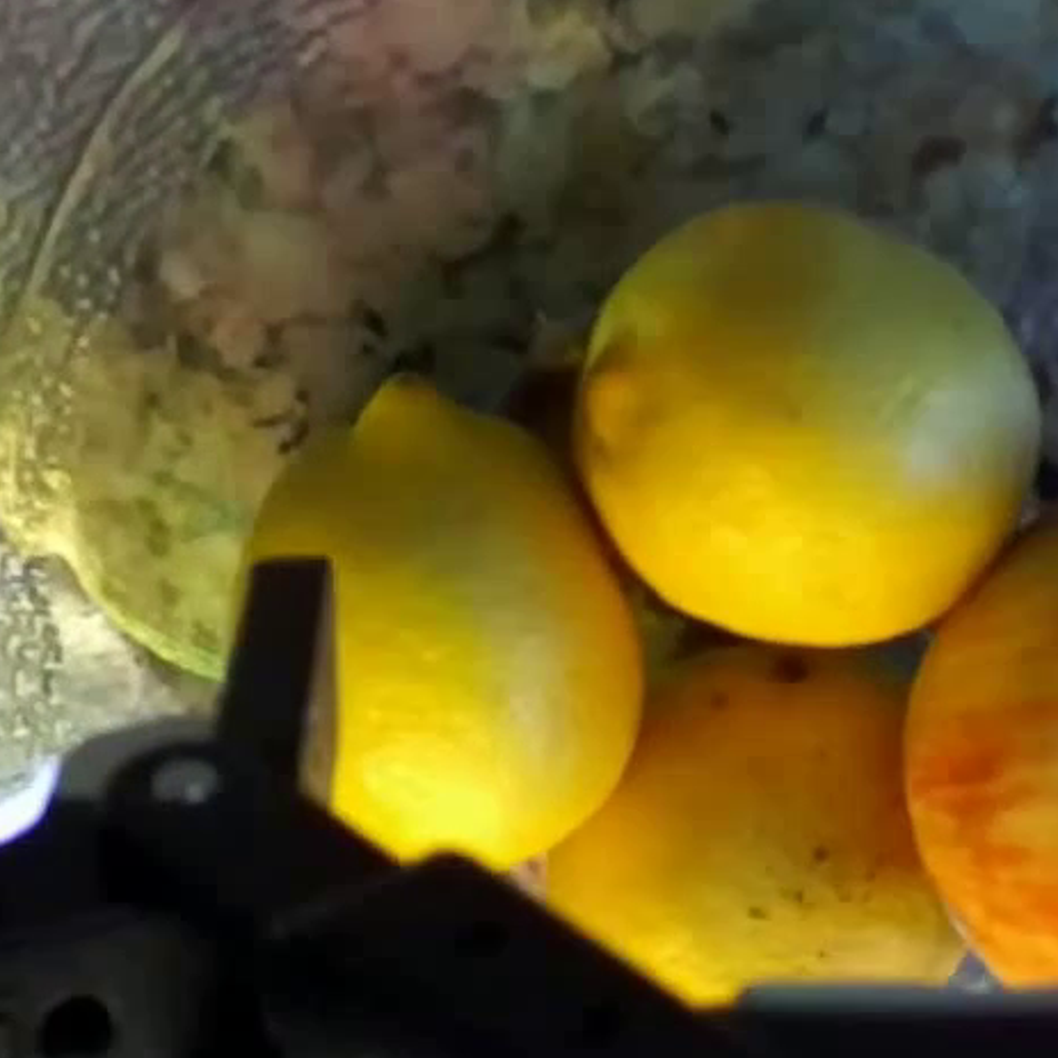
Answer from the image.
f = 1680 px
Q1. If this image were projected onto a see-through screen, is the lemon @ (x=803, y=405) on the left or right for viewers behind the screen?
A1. Left

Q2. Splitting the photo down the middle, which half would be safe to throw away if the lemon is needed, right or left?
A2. Left

